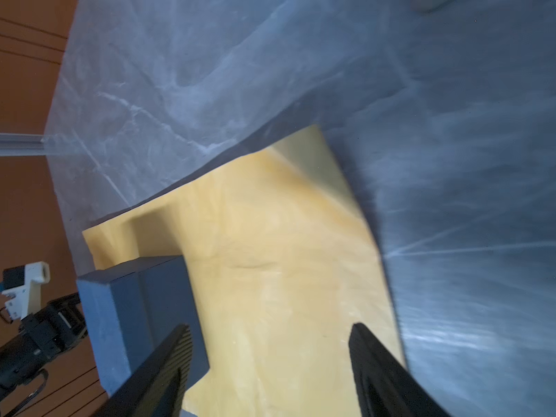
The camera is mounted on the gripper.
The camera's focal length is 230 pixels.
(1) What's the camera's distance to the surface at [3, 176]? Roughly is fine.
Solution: The depth is 58 centimeters.
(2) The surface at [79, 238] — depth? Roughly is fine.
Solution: It's 54 centimeters away.
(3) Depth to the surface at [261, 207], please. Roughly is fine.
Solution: About 17 centimeters from the camera.
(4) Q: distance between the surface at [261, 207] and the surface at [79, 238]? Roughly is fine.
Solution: Best guess: 59 centimeters.
